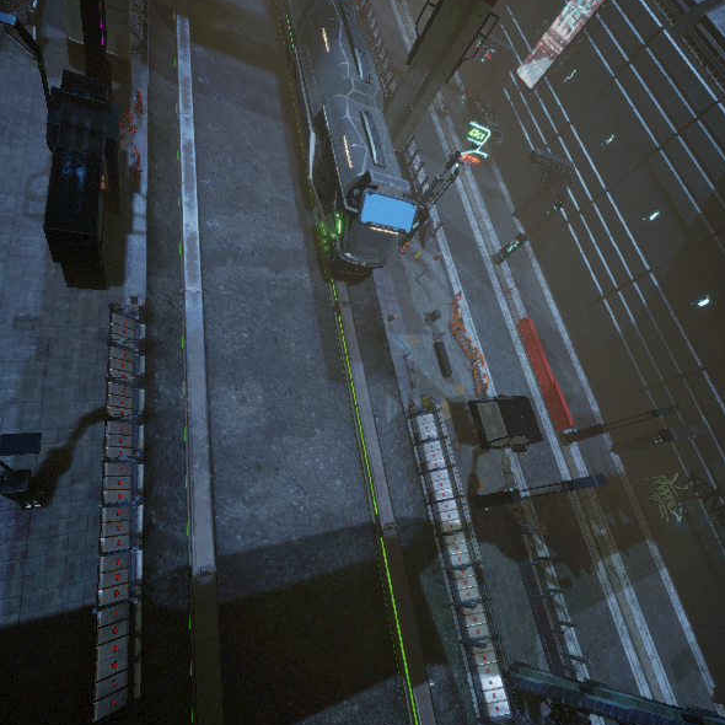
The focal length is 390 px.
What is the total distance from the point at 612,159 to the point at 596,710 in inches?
1073

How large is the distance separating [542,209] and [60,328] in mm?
29109

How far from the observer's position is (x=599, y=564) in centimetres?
1898

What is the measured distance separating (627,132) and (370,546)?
27206mm

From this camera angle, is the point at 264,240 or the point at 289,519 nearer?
the point at 289,519

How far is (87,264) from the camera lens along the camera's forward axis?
11.5 metres

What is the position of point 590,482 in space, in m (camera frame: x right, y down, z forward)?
(7.55, 3.95, 12.83)

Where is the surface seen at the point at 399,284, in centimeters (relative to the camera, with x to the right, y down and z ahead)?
(200, -413, 2066)

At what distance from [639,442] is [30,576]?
2638cm

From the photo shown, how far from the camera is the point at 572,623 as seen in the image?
15587 millimetres

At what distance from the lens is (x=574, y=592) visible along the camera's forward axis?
17.6 meters

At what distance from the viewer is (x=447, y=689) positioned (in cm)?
1417

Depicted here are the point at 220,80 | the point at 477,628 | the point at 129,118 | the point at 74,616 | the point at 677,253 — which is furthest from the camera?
the point at 220,80

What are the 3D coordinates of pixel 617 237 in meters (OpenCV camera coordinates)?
(15.44, -7.56, 23.27)

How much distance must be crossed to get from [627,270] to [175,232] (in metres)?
24.4

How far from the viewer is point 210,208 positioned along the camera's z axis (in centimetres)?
1853

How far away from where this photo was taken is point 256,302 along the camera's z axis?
57.6 feet

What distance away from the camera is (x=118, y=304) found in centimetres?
1383

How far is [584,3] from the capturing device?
82.4 ft

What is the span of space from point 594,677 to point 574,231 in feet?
80.0

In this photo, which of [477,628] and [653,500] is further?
[653,500]

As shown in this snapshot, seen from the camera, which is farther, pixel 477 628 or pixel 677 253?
pixel 677 253

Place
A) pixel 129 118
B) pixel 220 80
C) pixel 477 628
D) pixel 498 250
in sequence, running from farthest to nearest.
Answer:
pixel 498 250 → pixel 220 80 → pixel 129 118 → pixel 477 628
